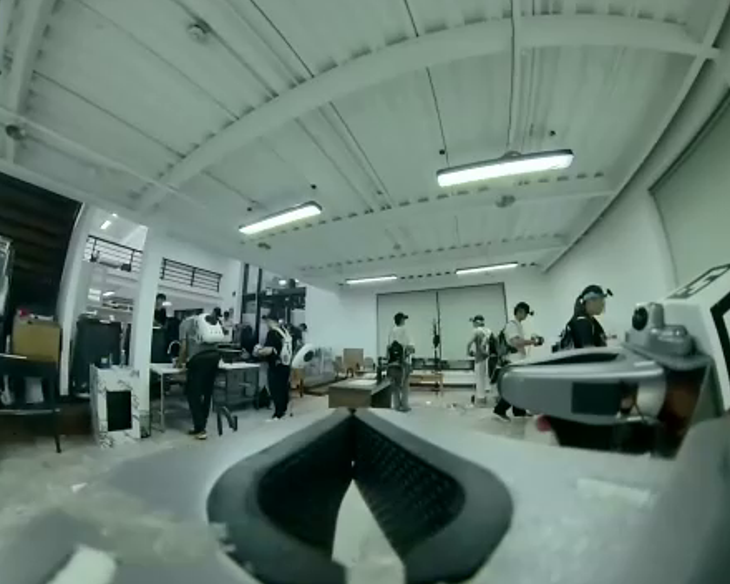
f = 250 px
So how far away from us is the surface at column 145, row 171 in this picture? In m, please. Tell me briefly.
Around 1.90m.
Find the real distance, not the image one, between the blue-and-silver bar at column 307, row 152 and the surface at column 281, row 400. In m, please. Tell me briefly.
No blue-and-silver bar in view, so I can't say.
